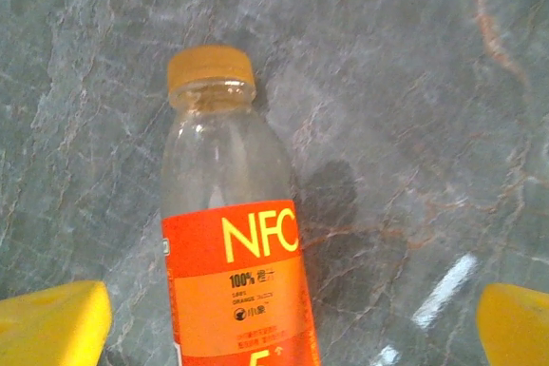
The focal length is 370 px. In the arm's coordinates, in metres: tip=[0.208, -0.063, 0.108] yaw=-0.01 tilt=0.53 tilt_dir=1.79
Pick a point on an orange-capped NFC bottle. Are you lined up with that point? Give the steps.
Orange-capped NFC bottle: pixel (236, 267)
Going straight down, the gripper lands at: (319, 239)
Error right in the image ≈ -0.026 m
Error up in the image ≈ -0.001 m
Image right, in the arm's axes = (cos(yaw), sin(yaw)) = (cos(-0.01), sin(-0.01)) = (1.000, -0.010)
Image up, in the arm's axes = (-sin(yaw), cos(yaw)) = (0.010, 1.000)
Move = error right · image right + error up · image up = -0.026 · (1.000, -0.010) + (-0.001) · (0.010, 1.000) = (-0.026, -0.001) m
Target = tip + move = (0.208, -0.063) + (-0.026, -0.001) = (0.182, -0.064) m
Distance to move = √((-0.026)² + (-0.001)²) = 0.026 m
Lined up (within 0.02 m)? 0.026 ≥ 0.02, so no
